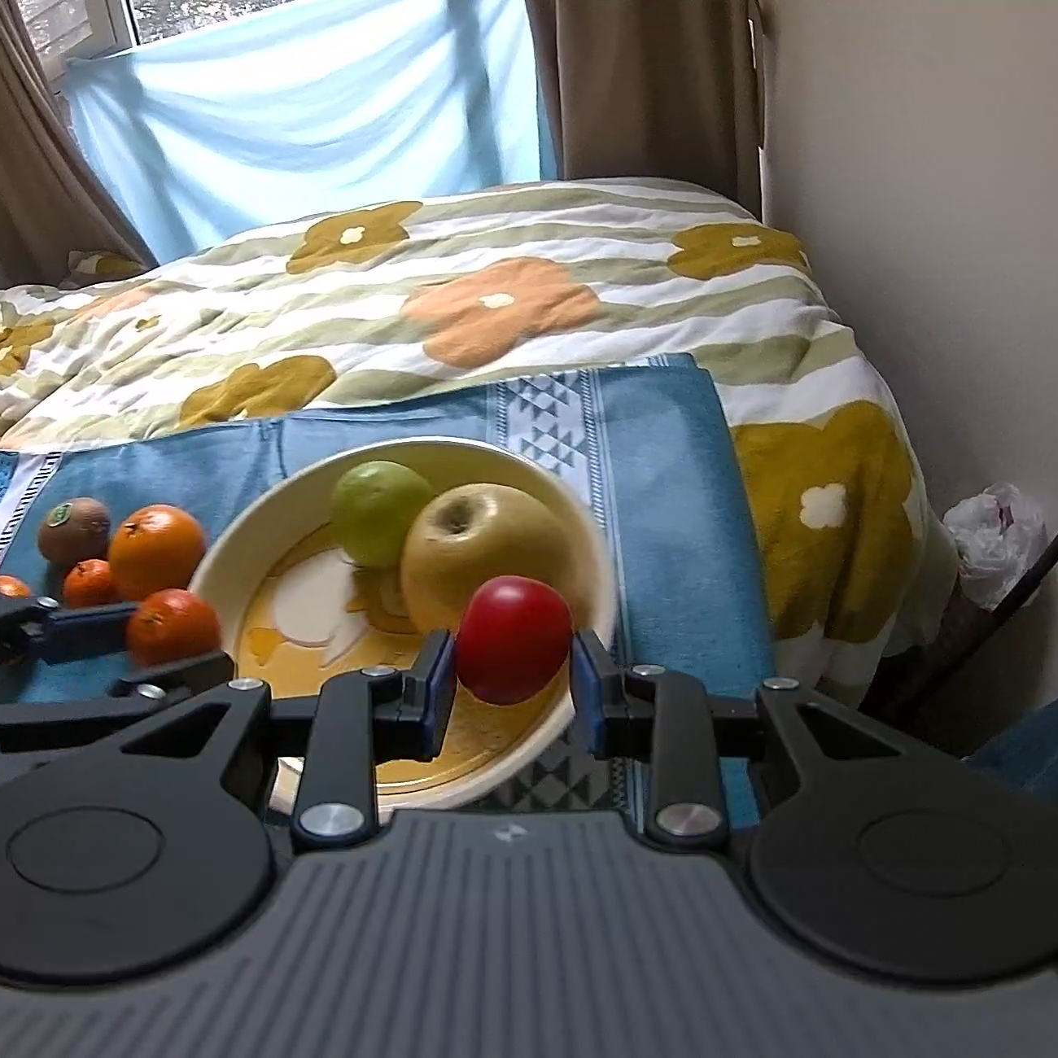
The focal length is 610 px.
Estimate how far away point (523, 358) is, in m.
0.778
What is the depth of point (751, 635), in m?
0.243
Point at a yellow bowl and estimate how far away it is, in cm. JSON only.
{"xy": [280, 541], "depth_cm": 31.4}
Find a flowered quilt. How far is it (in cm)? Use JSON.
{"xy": [398, 299], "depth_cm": 91.9}
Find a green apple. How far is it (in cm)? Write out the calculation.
Pixel: (379, 497)
Edges: (350, 556), (398, 464)
Span in pixels = √((398 - 350)² + (556 - 464)²) = 104 px
Physical span ≈ 5.0 cm
Depth = focal length · physical span / span in pixels = 610 · 5.0 / 104 = 29.3 cm
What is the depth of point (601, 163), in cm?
128.5
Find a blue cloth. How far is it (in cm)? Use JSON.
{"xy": [303, 108], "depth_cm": 129.0}
